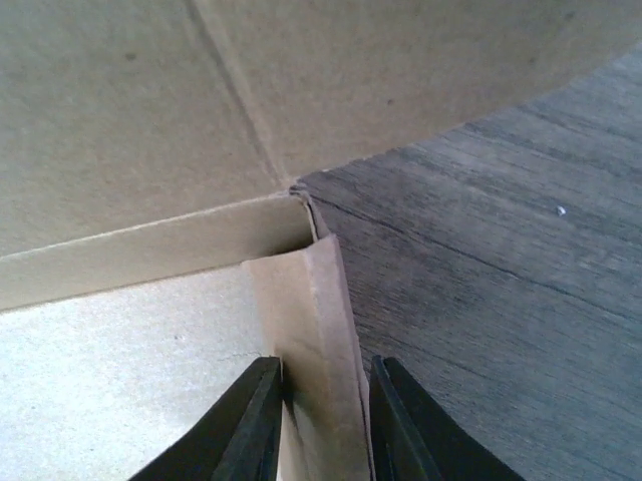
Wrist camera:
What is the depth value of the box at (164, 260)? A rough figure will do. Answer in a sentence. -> In camera coordinates, the box has a depth of 11 centimetres.
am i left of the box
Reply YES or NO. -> NO
